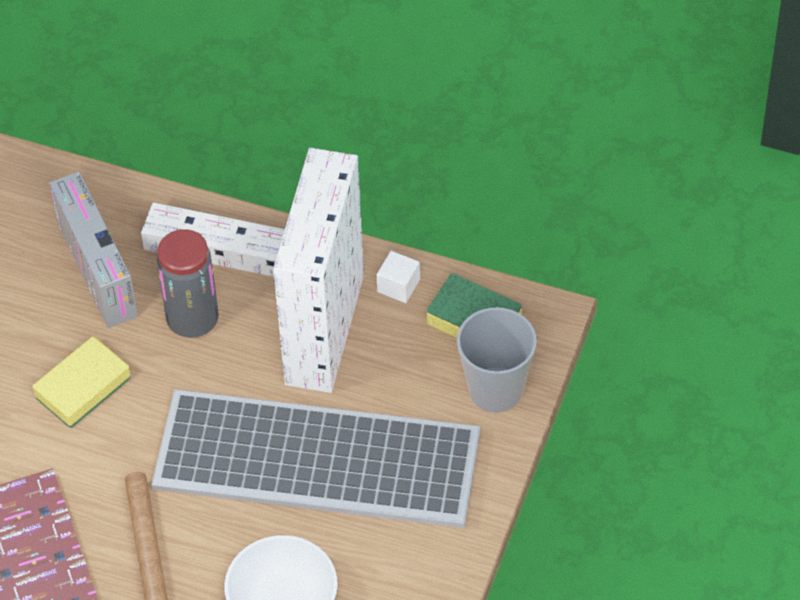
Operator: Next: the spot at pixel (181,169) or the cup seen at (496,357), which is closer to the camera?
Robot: The cup seen at (496,357).
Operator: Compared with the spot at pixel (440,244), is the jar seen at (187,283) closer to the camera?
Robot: Yep.
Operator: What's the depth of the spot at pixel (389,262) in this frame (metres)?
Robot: Approx. 3.30 m.
